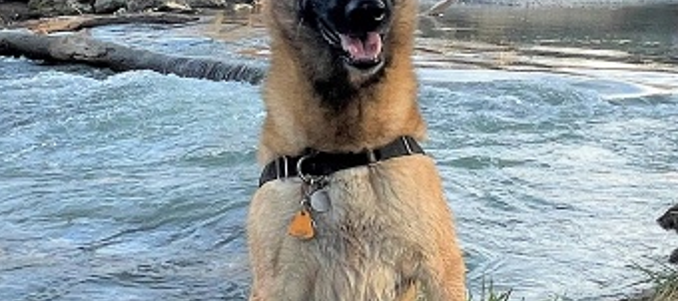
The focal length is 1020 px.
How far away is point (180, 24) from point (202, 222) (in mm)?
15833

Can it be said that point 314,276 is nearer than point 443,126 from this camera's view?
Yes

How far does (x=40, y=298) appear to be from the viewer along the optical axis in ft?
19.3

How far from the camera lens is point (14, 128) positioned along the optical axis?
11.3 m

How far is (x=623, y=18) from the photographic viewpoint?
98.1ft

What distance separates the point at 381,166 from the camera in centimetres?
334

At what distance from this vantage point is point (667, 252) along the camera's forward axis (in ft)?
21.9

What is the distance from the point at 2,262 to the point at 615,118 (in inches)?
295

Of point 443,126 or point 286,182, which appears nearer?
point 286,182

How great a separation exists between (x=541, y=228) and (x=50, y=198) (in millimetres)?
3975

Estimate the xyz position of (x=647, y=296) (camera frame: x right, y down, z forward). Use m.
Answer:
(1.61, 0.76, 5.51)

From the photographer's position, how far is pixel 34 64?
16.2 meters

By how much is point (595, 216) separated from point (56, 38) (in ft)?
35.9

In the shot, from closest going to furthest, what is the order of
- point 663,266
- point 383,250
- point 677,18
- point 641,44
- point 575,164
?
point 383,250, point 663,266, point 575,164, point 641,44, point 677,18

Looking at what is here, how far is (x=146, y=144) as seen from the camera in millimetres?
10416

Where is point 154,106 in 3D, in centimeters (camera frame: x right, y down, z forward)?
(-221, -53, 1217)

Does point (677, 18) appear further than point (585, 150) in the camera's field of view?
Yes

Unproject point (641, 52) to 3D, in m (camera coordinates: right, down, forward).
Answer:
(5.60, -1.82, 19.53)

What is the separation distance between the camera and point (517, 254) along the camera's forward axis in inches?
266

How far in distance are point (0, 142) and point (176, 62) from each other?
171 inches

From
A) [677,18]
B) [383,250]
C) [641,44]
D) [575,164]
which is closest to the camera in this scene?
[383,250]

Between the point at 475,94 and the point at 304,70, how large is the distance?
9.52 meters

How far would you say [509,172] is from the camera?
911 centimetres
